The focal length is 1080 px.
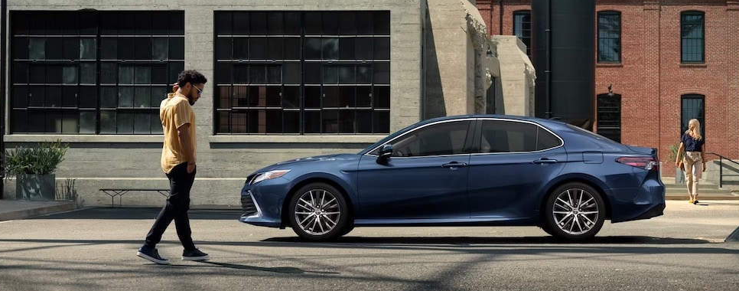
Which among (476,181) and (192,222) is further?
(192,222)

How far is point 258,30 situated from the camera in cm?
2083

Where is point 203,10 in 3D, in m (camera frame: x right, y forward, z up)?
(-3.18, 20.81, 2.59)

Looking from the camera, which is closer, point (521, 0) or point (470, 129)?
point (470, 129)

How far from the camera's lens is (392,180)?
38.3 ft

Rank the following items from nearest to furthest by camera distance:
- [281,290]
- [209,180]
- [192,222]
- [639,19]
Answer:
[281,290], [192,222], [209,180], [639,19]

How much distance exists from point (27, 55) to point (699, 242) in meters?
14.3

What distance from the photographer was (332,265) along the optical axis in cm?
868

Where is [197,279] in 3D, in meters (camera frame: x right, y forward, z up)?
(-1.22, 7.75, -0.95)

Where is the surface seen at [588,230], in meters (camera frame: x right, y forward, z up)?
(2.32, 11.37, -0.90)

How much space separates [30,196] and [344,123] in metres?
5.95

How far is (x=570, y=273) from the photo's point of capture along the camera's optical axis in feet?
26.0

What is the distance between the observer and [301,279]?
7.78 m

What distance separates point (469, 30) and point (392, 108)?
117 inches

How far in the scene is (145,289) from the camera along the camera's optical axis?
7.33 meters

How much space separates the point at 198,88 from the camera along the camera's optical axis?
29.9 feet

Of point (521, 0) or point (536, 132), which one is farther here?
point (521, 0)

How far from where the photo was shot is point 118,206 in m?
20.5

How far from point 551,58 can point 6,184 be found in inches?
517

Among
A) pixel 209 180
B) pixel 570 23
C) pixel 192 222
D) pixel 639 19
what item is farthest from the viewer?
pixel 639 19

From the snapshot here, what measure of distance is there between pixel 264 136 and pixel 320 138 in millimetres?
1075

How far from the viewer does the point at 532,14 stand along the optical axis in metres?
27.4

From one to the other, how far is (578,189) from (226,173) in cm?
1055
